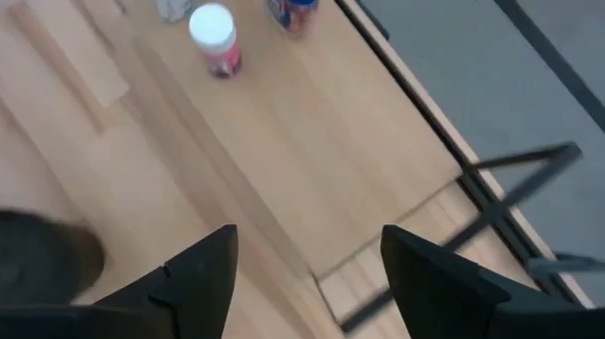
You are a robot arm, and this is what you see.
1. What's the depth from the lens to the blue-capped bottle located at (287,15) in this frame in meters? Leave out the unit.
0.321
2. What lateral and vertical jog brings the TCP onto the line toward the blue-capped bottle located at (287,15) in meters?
left: 0.008; up: 0.097
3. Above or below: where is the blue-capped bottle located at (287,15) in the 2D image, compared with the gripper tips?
above
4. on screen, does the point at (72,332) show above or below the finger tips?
below
